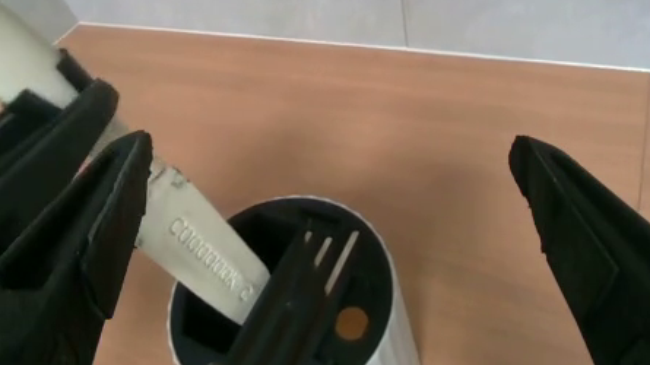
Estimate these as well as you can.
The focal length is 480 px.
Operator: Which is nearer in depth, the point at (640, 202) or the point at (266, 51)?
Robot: point at (640, 202)
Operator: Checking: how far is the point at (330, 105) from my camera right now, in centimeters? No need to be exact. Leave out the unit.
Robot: 72
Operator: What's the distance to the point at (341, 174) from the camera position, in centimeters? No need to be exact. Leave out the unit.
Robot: 63
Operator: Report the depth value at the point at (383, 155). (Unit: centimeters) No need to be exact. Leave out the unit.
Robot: 63
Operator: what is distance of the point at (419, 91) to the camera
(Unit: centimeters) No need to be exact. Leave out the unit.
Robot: 69
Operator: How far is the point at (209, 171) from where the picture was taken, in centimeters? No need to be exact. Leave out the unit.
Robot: 68
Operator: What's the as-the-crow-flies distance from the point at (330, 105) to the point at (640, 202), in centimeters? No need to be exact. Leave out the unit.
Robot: 40
